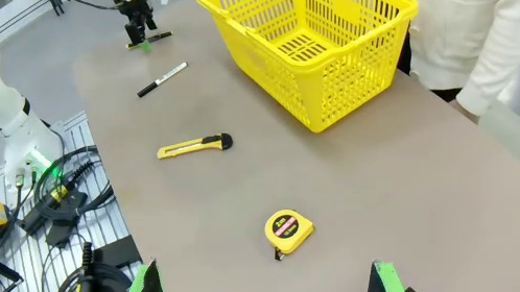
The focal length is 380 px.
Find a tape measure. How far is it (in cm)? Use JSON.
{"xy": [287, 227], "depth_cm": 53.4}
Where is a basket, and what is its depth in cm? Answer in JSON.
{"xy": [315, 31], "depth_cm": 81.8}
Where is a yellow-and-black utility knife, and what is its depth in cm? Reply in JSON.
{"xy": [222, 141], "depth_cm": 67.7}
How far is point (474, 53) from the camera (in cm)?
67.0
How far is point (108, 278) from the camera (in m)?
0.698
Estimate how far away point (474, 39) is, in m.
0.639
